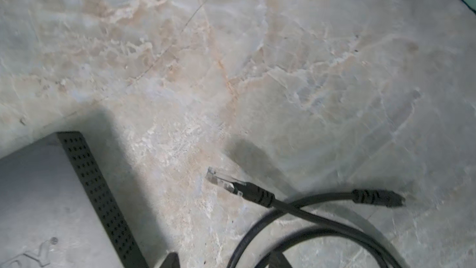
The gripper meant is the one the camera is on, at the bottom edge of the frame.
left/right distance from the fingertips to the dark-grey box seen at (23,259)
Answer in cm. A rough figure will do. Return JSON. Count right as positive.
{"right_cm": -11}
